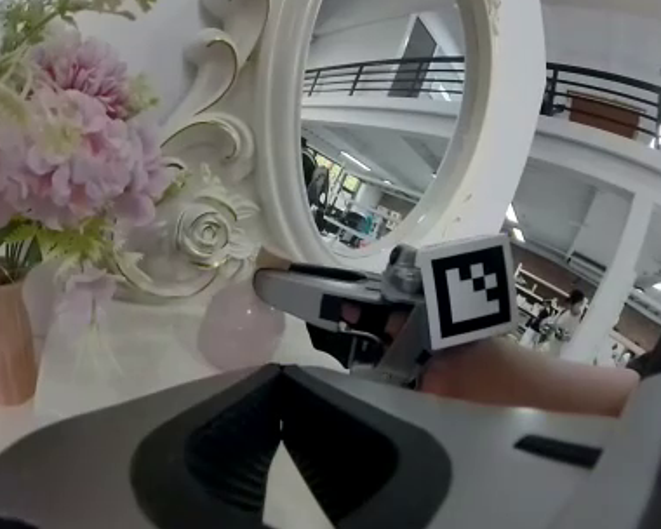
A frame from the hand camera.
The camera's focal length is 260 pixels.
When you look at this photo, can you tell me which of the two, the point at [73, 160] or the point at [350, 33], is positioned farther away from the camera that took it? Tell me briefly.
It's the point at [350, 33].
camera to the point at [47, 378] distance pls
Tell me briefly.
Its depth is about 103 mm.
farther from camera: the point at [140, 369] or the point at [129, 308]? Tell me briefly.
My answer is the point at [129, 308].
How far would I have to move to get from the point at [73, 160] to the point at [493, 223] in a straight line? Tell me briefly.
Best guess: 1160 mm.
